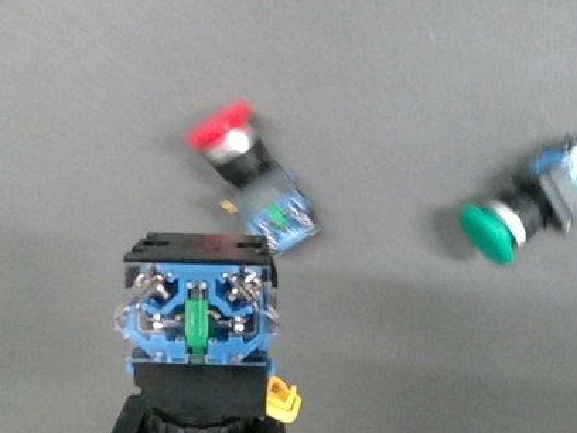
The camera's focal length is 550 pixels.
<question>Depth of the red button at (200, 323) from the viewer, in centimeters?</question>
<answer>It's roughly 11.5 centimeters from the lens.</answer>
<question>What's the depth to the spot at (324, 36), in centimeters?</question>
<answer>Its depth is about 30.6 centimeters.</answer>
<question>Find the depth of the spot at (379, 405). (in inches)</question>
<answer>Maybe 13.7 inches.</answer>
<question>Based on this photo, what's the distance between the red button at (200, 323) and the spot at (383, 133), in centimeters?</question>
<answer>About 22.7 centimeters apart.</answer>
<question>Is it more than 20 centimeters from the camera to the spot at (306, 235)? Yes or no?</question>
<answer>yes</answer>
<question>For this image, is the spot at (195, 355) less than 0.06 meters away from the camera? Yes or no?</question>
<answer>no</answer>
